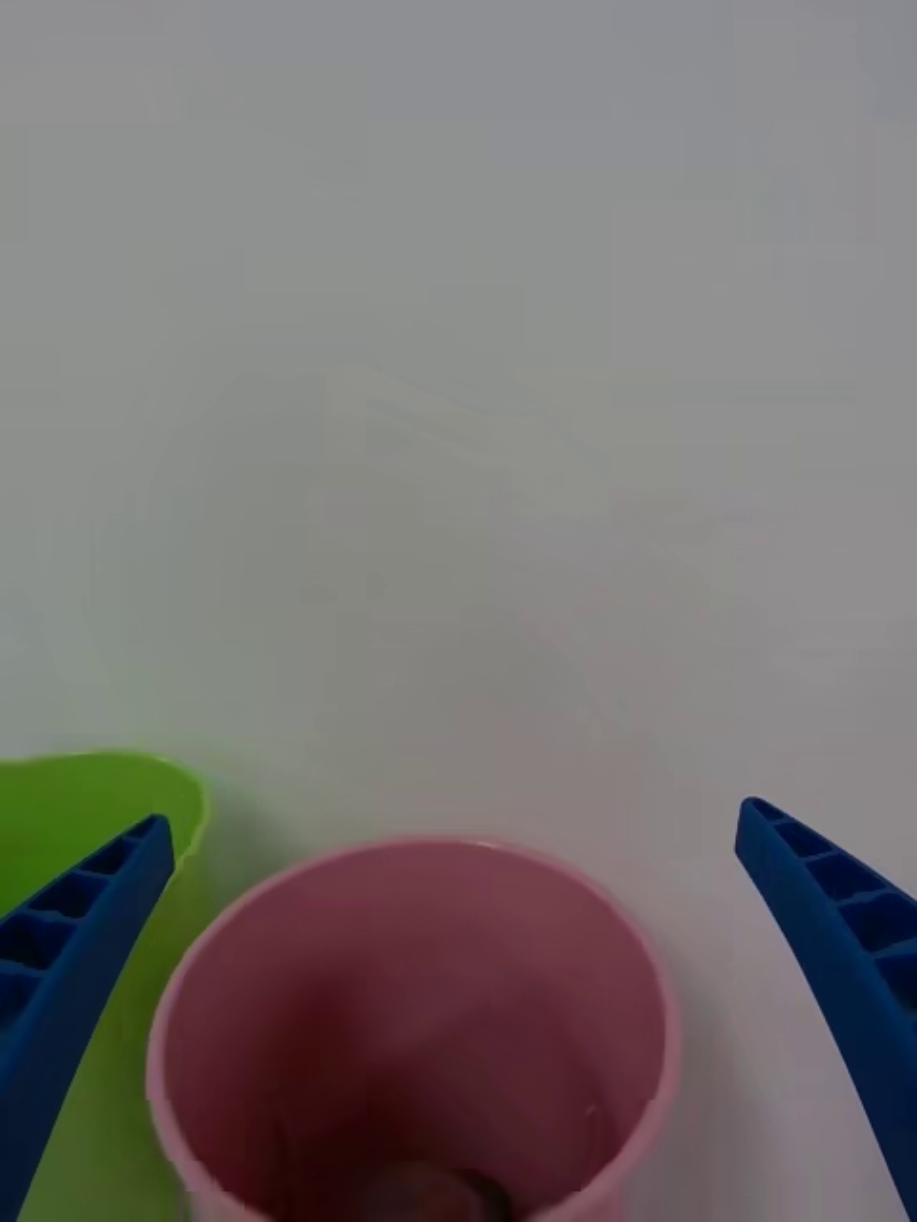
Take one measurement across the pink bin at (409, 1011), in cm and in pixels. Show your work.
Real size ≈ 15.9 cm
Edge pixels: (153, 1029), (679, 1029)
Apparent size = 679 − 153 = 526 px
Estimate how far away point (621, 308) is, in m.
0.26
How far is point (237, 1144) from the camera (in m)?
0.27
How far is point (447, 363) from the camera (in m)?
0.29
